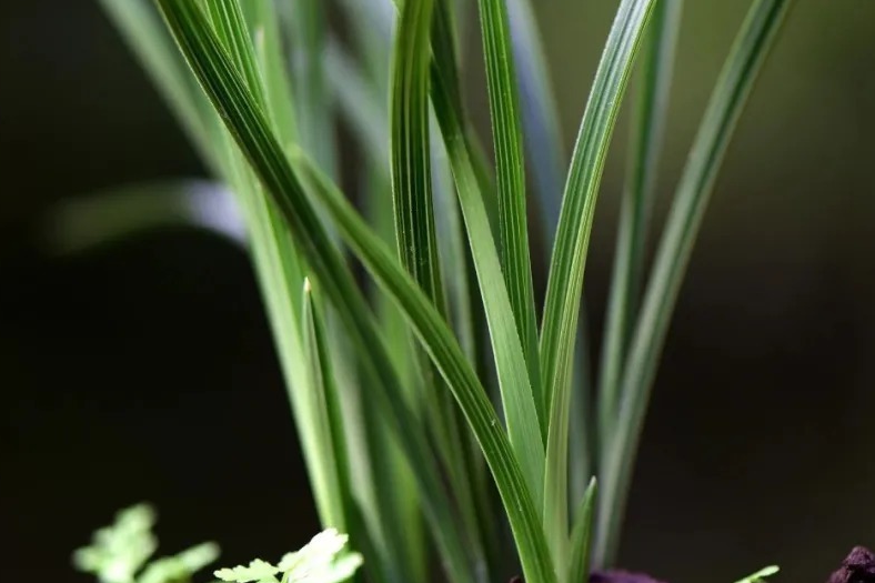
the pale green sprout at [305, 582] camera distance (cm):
30.6
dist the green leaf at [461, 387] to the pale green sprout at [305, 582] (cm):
7.1
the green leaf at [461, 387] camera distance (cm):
27.7
